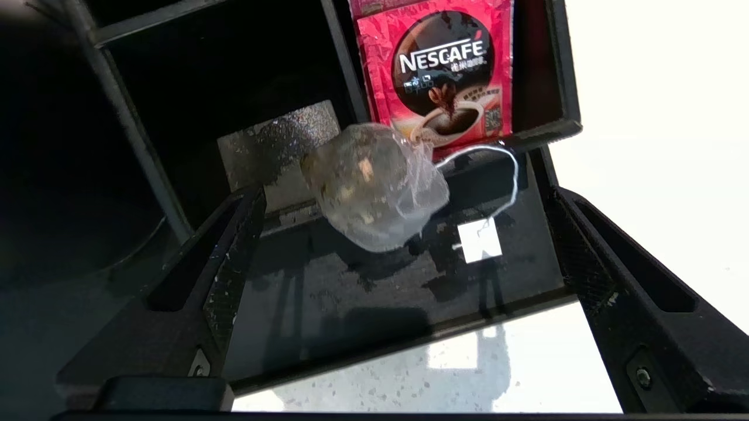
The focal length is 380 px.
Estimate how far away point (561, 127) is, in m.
0.151
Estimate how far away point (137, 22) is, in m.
0.128
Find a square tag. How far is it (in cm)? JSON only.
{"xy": [480, 240], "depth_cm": 21.2}
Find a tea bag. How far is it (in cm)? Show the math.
Pixel: (374, 186)
Edges: (343, 130), (414, 235)
Span in pixels = √((414 − 343)² + (235 − 130)²) = 127 px
Real span ≈ 4.5 cm
Distance from the camera = focal length × real span ÷ span in pixels = 380 × 4.5 ÷ 127 = 13.5 cm
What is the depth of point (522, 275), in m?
0.213
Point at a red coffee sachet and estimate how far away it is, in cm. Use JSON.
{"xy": [442, 71], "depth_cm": 16.8}
